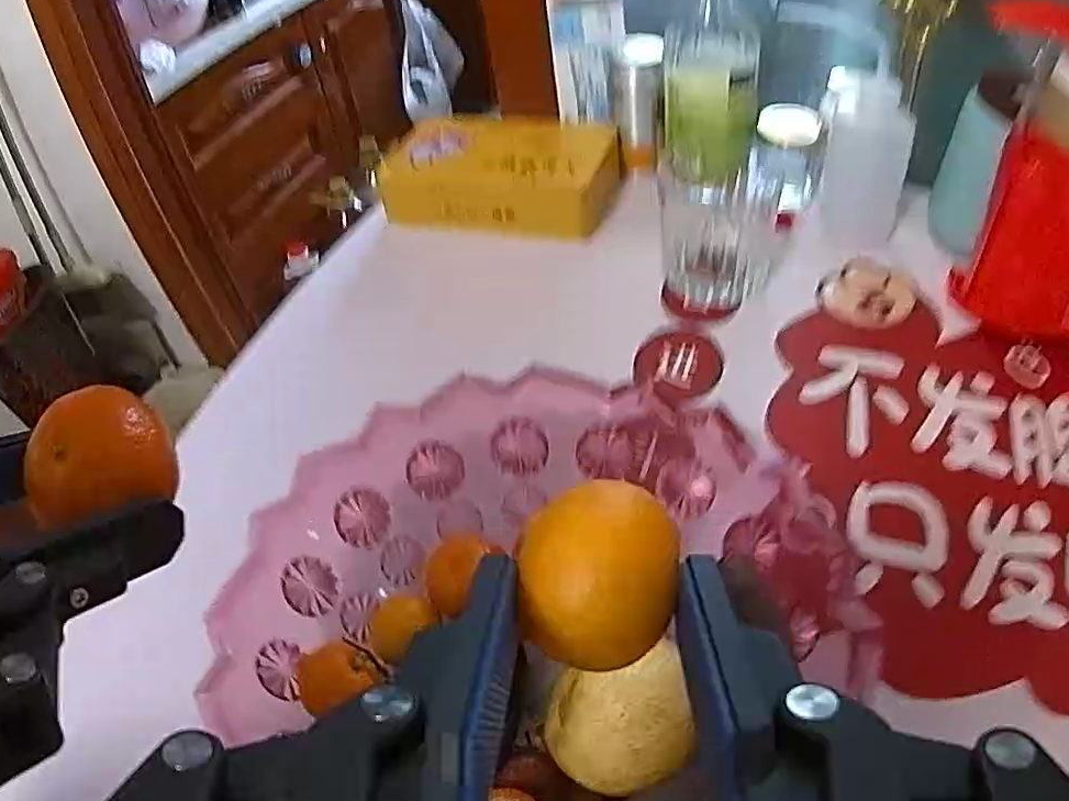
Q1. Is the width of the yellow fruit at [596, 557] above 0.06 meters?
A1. Nope.

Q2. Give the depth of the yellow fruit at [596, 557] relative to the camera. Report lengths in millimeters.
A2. 113 millimeters.

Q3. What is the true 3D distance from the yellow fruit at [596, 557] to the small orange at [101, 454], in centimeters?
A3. 11.8 centimeters.

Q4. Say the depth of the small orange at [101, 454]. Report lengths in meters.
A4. 0.127 meters.

